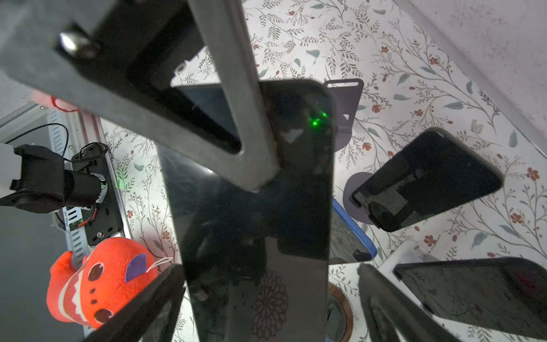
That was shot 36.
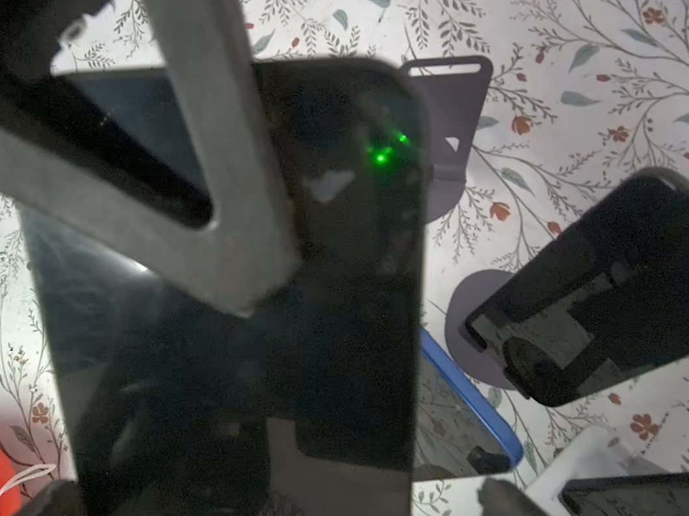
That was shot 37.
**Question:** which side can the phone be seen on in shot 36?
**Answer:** right

